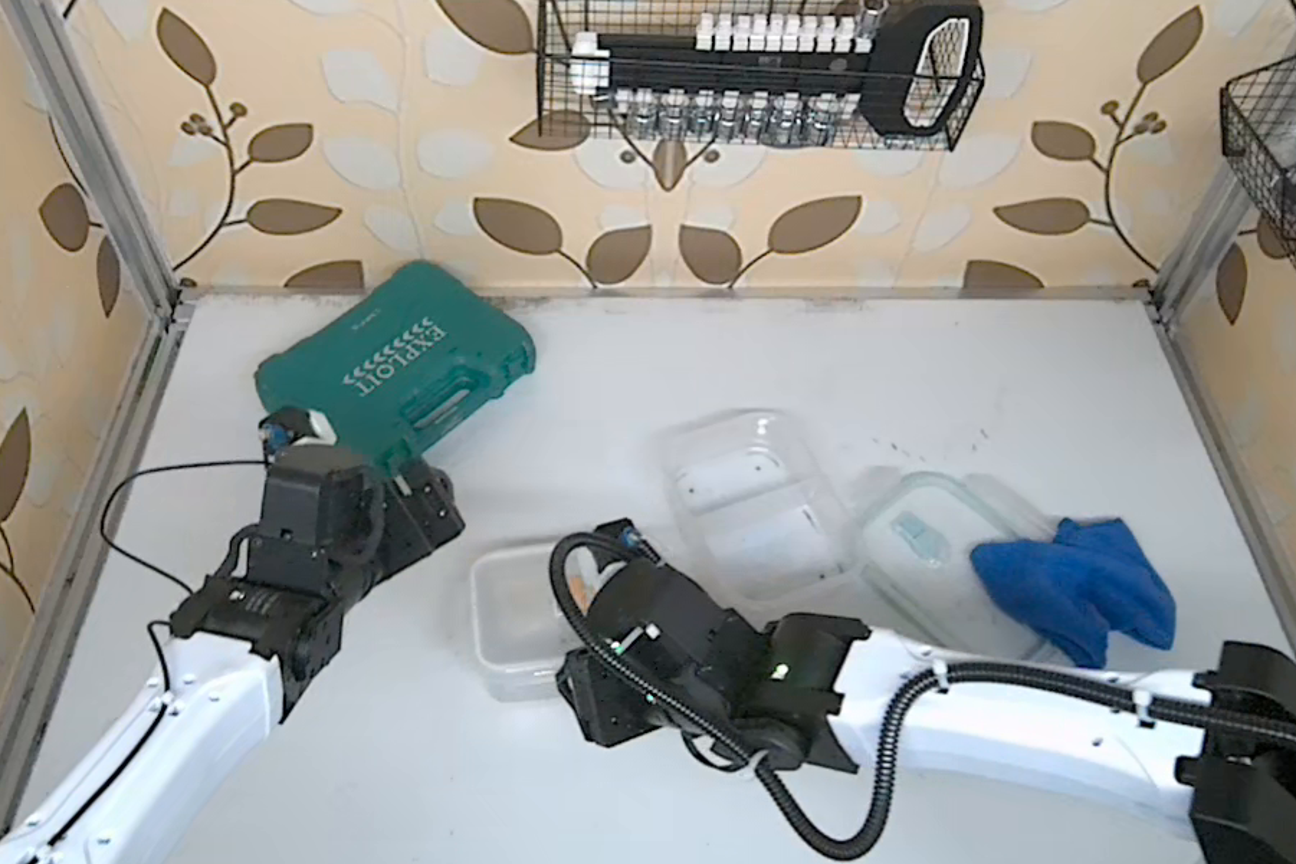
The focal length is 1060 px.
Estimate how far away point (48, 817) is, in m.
0.466
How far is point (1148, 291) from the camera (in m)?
1.260
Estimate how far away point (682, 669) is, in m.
0.628
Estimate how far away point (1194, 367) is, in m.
1.231
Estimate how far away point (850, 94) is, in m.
0.881
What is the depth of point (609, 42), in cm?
83.6
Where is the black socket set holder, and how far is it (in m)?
(742, 74), 0.864 m
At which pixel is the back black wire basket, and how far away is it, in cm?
(771, 25), 82.7 cm
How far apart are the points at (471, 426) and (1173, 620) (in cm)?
68.8
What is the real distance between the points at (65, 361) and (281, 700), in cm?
64.8
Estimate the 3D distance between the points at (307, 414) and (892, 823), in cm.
48.9
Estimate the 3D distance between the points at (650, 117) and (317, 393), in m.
0.449
